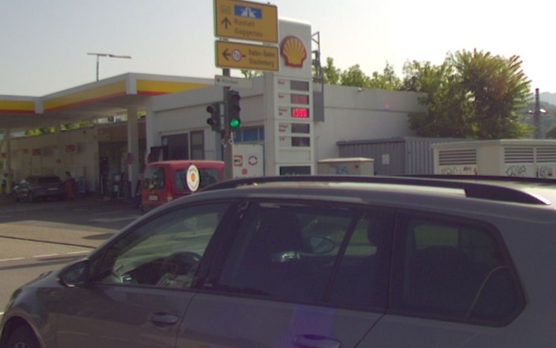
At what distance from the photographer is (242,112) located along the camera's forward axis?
23482 mm

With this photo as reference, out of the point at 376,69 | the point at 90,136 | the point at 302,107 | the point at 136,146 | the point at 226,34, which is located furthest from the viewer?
the point at 90,136

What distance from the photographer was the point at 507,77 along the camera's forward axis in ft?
77.3

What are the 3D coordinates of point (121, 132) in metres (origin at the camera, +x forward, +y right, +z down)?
(36.16, -8.13, -2.13)

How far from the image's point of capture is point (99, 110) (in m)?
37.7

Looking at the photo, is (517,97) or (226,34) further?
(517,97)

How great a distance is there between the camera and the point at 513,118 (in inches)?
955

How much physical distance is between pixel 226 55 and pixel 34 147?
33.5 m

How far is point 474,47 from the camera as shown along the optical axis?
2451cm

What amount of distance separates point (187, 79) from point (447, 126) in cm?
1144

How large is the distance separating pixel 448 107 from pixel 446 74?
6.79 feet

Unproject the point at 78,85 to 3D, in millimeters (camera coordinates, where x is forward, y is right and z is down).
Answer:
(31817, -9098, -3950)

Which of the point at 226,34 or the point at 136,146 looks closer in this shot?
the point at 226,34

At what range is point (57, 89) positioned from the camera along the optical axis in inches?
1324

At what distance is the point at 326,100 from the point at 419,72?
21.1 ft

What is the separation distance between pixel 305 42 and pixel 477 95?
355 inches

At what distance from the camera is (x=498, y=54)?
906 inches

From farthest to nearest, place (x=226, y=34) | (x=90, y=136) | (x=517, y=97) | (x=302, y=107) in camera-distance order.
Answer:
(x=90, y=136) > (x=517, y=97) > (x=302, y=107) > (x=226, y=34)

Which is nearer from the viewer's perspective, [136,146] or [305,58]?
[305,58]

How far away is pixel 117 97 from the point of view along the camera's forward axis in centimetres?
3093

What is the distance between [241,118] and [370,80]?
7.67m

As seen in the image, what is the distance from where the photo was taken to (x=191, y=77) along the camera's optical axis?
29363mm

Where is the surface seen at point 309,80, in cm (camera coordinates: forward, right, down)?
(1745, 85, -236)
